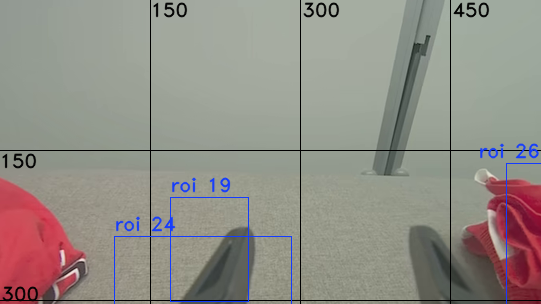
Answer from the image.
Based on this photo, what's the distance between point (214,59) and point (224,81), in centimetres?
Around 3.7 cm.
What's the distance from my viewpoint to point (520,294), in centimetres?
Around 22.6 cm.
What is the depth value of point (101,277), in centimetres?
Around 27.7 cm.
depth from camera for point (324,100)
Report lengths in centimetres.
Around 71.7 cm.
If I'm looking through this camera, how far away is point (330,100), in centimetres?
Around 71.7 cm.
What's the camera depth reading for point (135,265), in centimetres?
Around 28.8 cm.
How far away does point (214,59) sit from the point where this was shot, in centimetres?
Around 67.4 cm.
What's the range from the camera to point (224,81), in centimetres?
Around 69.0 cm.
